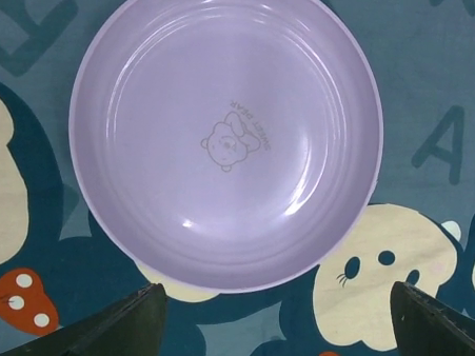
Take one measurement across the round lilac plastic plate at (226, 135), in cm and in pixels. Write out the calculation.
Real size ≈ 19.7 cm
Edges: (71, 140), (381, 140)
Size in the image = 381 - 71 = 310 px
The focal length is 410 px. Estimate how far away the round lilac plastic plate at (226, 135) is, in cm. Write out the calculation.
Distance = focal length · real size / size in the image = 410 · 19.7 / 310 = 26.1 cm
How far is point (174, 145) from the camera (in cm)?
27.0
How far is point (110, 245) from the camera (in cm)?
27.7
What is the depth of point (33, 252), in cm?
26.7
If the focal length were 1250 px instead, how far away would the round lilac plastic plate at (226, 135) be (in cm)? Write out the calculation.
Distance = focal length · real size / size in the image = 1250 · 19.7 / 310 = 79.4 cm
